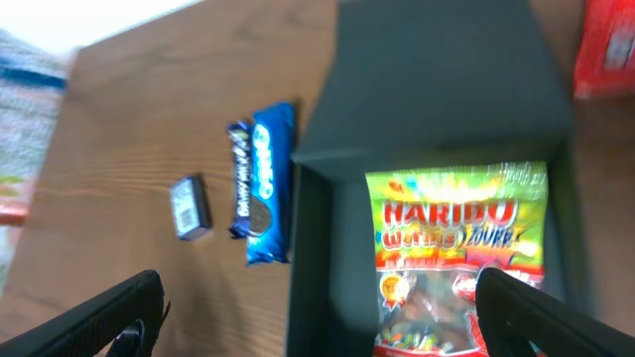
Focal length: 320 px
The distance between the lens and the surface at (82, 171) is 59.8 cm.
The surface at (592, 309) has a depth from the camera of 21.9 cm.
The camera sees the surface at (81, 95) at a depth of 67.7 cm.
The range from the camera to the surface at (104, 35) is 70.9 cm.
From the viewpoint of this photo, the surface at (260, 64) is 44.9 cm away.
